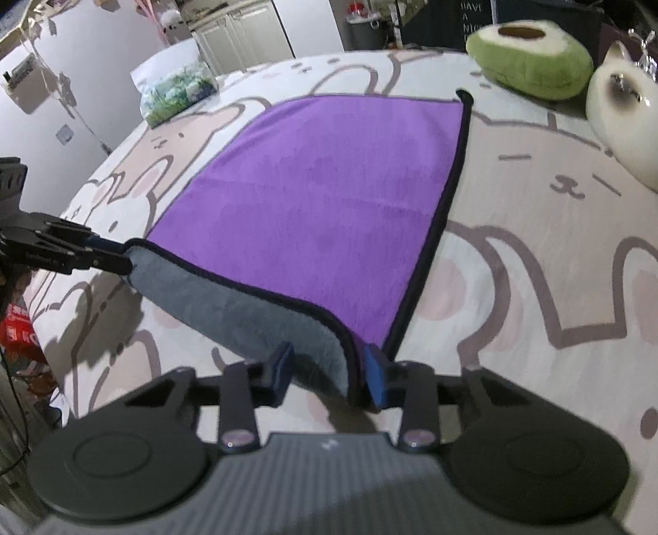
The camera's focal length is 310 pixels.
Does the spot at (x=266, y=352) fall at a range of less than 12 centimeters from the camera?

nope

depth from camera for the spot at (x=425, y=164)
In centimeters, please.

24.3 centimeters

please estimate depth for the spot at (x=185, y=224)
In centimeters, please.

29.0 centimeters

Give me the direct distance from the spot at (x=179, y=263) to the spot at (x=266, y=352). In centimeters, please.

12.5 centimeters

